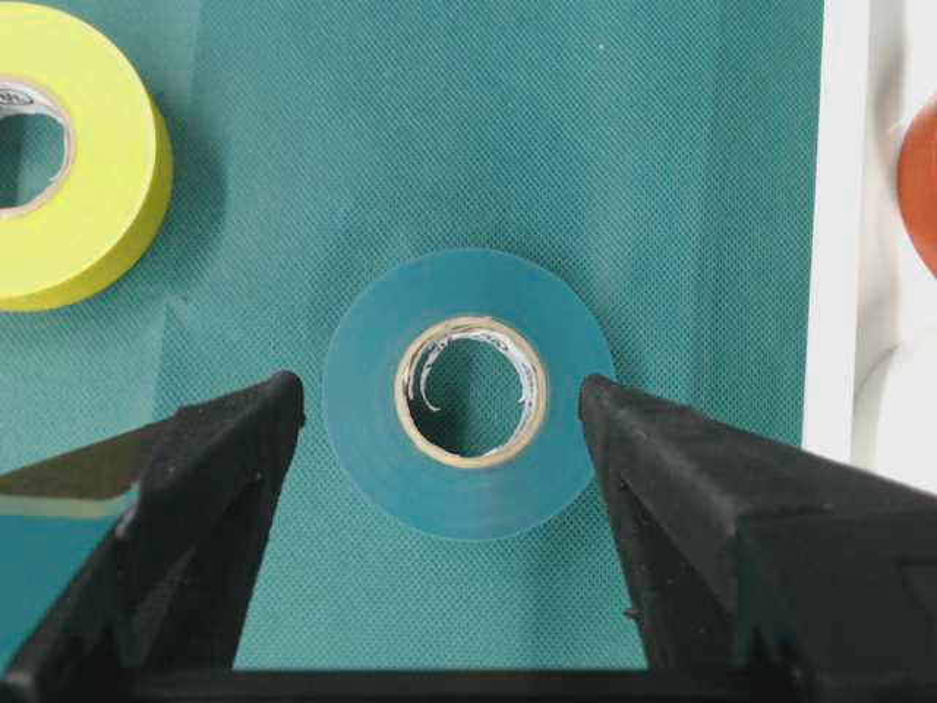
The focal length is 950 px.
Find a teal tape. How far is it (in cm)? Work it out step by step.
Position in the image: (441, 498)
Endpoints: (435, 533), (493, 252)
Apparent size = sqrt((493 - 435)^2 + (533 - 252)^2) = 287 px
Actual size: about 7.0 cm
Depth = focal length * actual size / apparent size = 950 * 7.0 / 287 = 23.2 cm
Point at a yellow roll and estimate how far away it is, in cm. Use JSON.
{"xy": [73, 240], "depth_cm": 22.5}
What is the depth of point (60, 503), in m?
0.092
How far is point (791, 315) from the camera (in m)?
0.256
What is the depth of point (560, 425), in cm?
23.0
